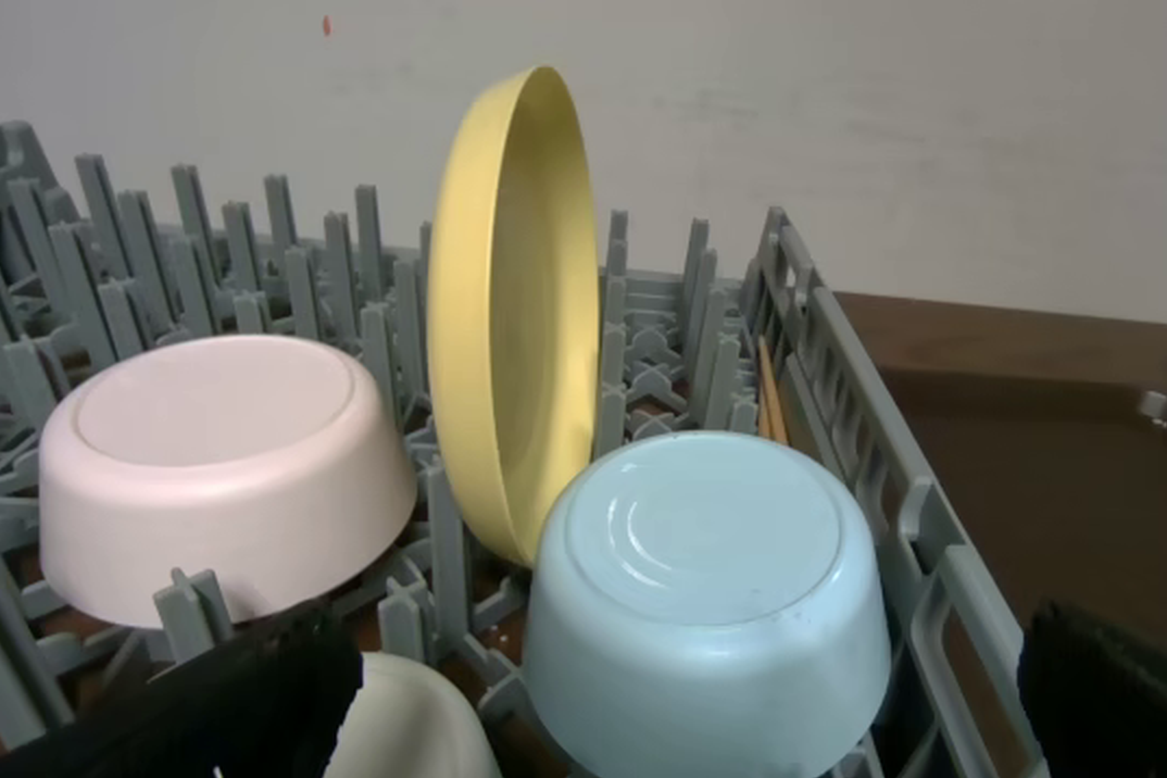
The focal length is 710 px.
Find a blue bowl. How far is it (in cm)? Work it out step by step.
Pixel: (705, 585)
Opposite edges: (529, 605), (883, 605)
Apparent size = 883 - 529 = 354 px
True size: about 9.9 cm
Depth = focal length * true size / apparent size = 710 * 9.9 / 354 = 19.9 cm
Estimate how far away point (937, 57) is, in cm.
53.6
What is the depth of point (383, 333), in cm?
38.0
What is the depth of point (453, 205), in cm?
18.5
